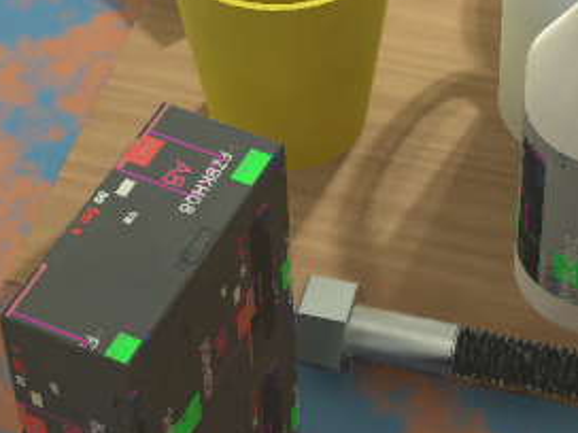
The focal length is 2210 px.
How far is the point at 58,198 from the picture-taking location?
86.8cm

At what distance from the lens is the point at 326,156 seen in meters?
0.871

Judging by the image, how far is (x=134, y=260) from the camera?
618mm

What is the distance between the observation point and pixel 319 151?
34.13 inches
